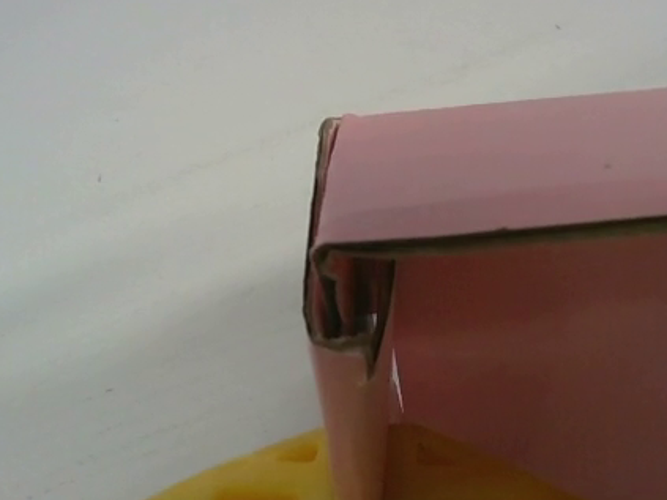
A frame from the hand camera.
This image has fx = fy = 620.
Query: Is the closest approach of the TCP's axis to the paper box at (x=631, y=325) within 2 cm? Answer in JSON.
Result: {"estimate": false}
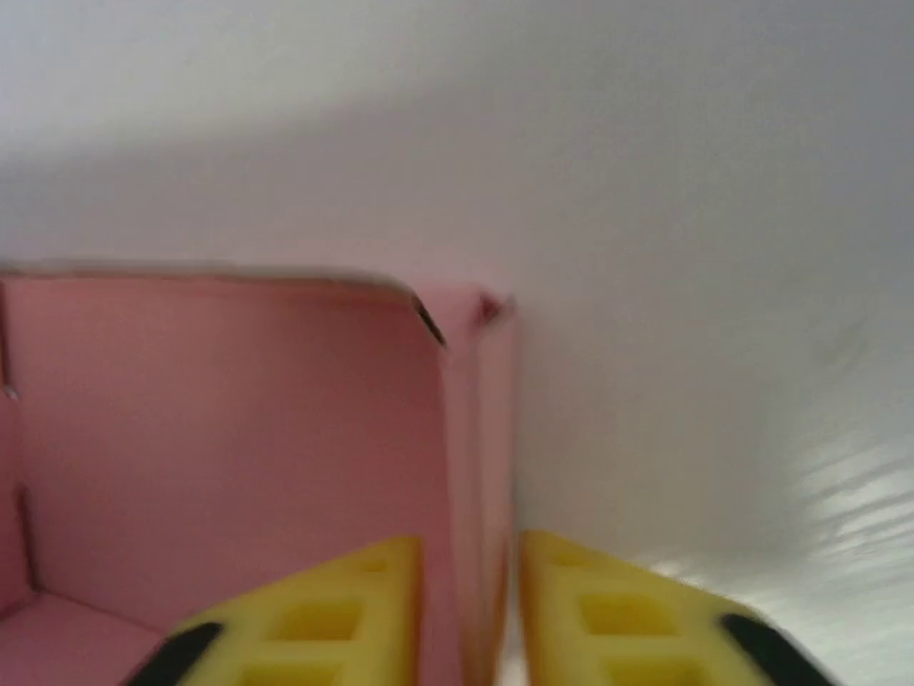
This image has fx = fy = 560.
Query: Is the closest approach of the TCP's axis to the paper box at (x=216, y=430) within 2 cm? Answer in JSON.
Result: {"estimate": false}
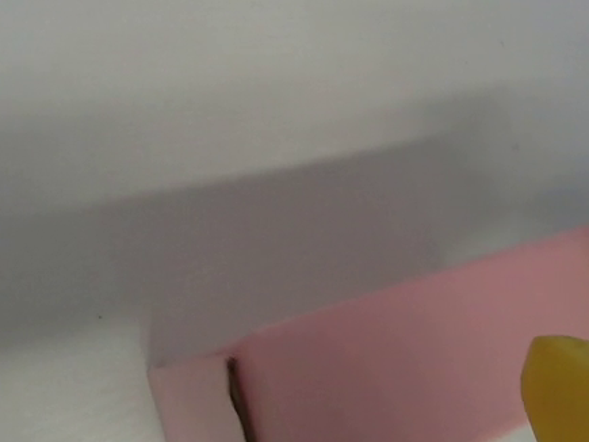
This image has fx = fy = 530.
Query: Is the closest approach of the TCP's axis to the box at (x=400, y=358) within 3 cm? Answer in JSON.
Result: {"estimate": false}
